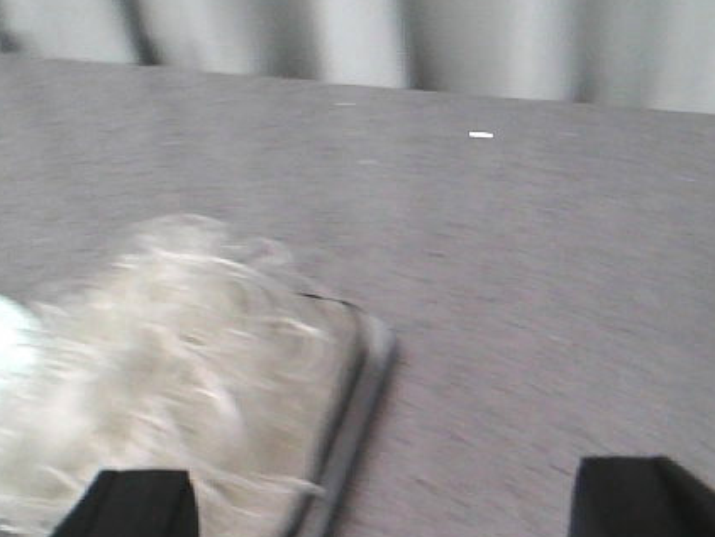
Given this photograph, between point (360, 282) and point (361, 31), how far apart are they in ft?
0.76

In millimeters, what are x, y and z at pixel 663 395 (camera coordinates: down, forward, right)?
(63, 414, 152)

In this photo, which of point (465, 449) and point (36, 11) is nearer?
point (465, 449)

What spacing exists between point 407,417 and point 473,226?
0.15m

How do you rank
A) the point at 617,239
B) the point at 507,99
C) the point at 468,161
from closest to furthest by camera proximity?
the point at 617,239 < the point at 468,161 < the point at 507,99

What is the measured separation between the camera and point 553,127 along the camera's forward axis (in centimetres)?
59.4

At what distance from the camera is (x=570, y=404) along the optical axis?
414 mm

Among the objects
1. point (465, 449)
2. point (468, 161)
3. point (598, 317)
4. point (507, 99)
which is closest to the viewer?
point (465, 449)

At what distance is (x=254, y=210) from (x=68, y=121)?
20.0 cm

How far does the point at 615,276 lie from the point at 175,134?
13.22 inches

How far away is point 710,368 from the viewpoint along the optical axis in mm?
424

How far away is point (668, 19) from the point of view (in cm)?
57.2

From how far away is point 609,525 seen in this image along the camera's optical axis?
94mm

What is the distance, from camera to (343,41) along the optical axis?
0.65 metres

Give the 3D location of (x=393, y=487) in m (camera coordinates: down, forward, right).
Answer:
(0.102, 0.388, 0.017)

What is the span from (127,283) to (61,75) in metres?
0.40

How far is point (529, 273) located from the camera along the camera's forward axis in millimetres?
486

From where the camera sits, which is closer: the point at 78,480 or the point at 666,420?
the point at 78,480

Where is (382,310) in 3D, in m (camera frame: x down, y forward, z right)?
(0.024, 0.472, 0.014)

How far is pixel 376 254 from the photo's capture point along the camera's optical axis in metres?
0.51

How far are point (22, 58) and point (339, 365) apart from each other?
49.2 cm

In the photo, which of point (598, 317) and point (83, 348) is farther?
point (598, 317)

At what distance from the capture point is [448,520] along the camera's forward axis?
37.2 centimetres
